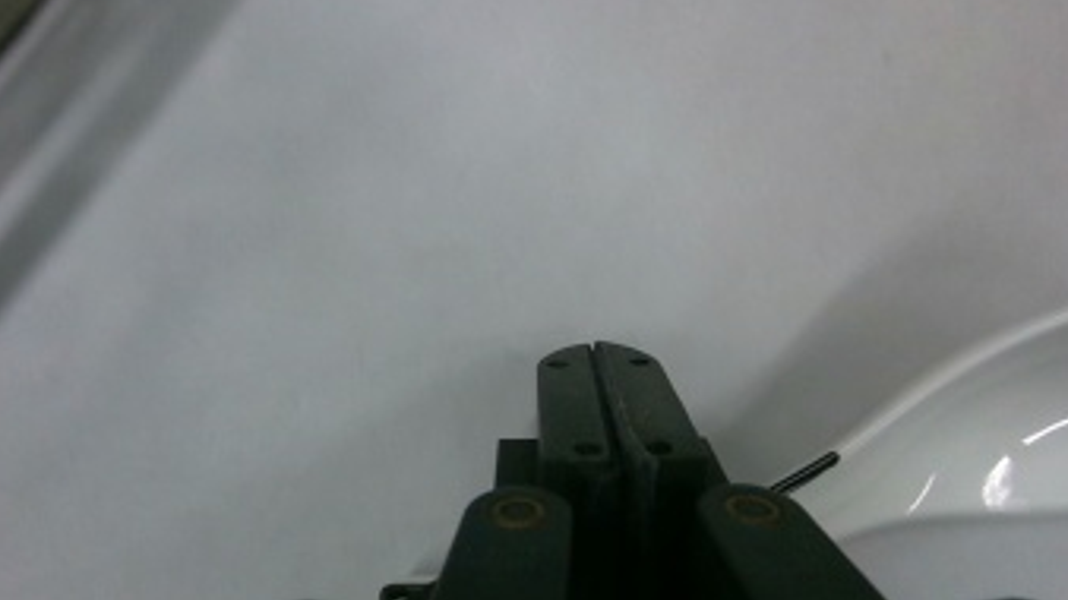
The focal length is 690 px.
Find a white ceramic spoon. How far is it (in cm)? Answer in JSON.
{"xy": [1056, 424], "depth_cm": 11.6}
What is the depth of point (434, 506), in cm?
11.1
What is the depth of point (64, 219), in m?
0.110
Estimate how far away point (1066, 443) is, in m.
0.116
